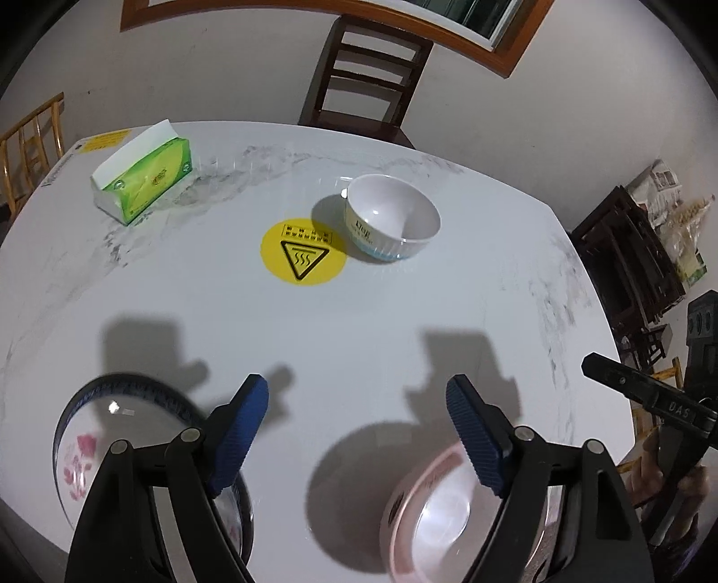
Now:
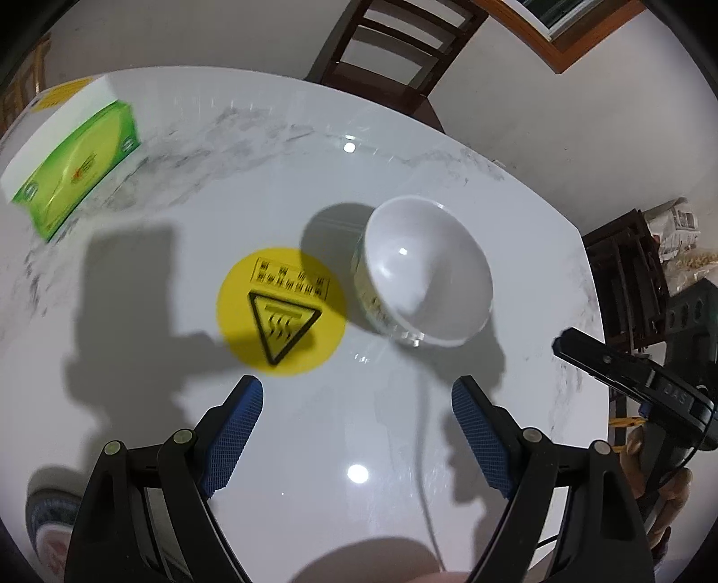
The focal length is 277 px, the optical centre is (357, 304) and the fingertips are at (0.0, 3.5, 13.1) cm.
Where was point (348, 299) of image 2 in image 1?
[346, 243]
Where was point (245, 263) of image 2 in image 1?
[276, 227]
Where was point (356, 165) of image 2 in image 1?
[343, 173]
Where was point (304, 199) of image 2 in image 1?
[309, 193]
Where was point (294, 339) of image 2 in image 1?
[312, 265]
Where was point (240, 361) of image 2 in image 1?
[277, 278]
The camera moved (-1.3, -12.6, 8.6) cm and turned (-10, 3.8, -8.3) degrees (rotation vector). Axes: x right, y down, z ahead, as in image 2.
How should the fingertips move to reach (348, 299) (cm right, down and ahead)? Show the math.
Same point in image 1: (346, 243)
Lens distortion: small
Without the rotation = (346, 243) rotated by (10, -3.8, 8.3) degrees = (340, 187)
Disparity in y = 187 − 299 = -112 px
Pixels from centre = 187 − 304 = -117 px
Depth = (focal length × move down − pixels from centre × move ahead) / disparity = (277 × (-12.6) − (-117) × 8.6) / (-112) = (-3490.2 − (-1006.2)) / (-112) = -2484 / (-112) = 22.2 cm
Right of the camera = (x − centre x) × depth / focal length = (348 − 357) × 22.2 / 277 = -0.7 cm
Down from the camera = (y − centre y) × depth / focal length = (299 − 304) × 22.2 / 277 = -0.4 cm
Offset = (right, down, depth) − fingertips = (-0.7, -0.4, 22.2) − (0.0, 3.5, 13.1) = (-0.7, -3.9, 9.1) cm
Is that point where the fingertips would close? no
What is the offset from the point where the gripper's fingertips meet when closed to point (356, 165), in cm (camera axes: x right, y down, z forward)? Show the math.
Same point in image 1: (343, 173)
Lens distortion: too large to triangulate
Estimated depth ≈ 26.6 cm
Right of the camera ≈ -0.1 cm
Down from the camera ≈ -14.7 cm
Offset = (right, down, depth) − fingertips = (-0.1, -14.7, 26.6) − (0.0, 3.5, 13.1) = (-0.1, -18.2, 13.5) cm
Is that point where the fingertips would close? no
